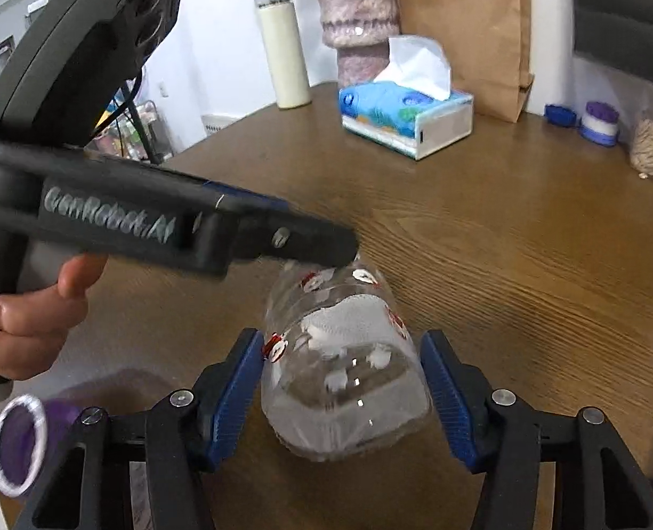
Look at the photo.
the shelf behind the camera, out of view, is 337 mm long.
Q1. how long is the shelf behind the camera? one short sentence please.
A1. the shelf behind the camera is 337 mm long.

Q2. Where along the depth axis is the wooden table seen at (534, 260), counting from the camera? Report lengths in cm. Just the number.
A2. 20.2

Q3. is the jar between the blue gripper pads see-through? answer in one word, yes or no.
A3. yes

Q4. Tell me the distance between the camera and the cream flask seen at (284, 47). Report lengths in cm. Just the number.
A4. 43.9

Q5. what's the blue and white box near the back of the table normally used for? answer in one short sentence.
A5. it holds tissues and lets you pull them out one at a time.

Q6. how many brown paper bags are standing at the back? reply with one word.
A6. one

